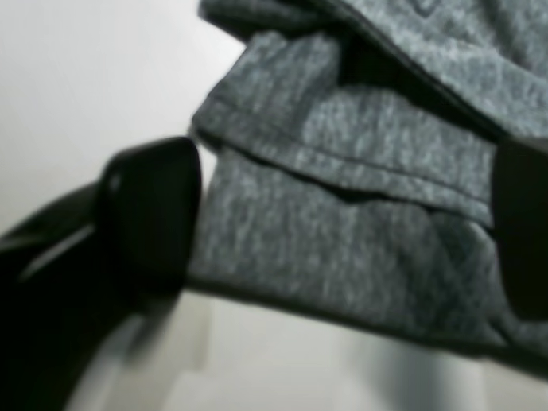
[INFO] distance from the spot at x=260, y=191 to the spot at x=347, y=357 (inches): 2
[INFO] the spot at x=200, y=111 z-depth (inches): 5
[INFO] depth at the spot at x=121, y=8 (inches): 5
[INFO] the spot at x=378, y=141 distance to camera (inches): 5
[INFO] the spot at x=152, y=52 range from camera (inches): 5
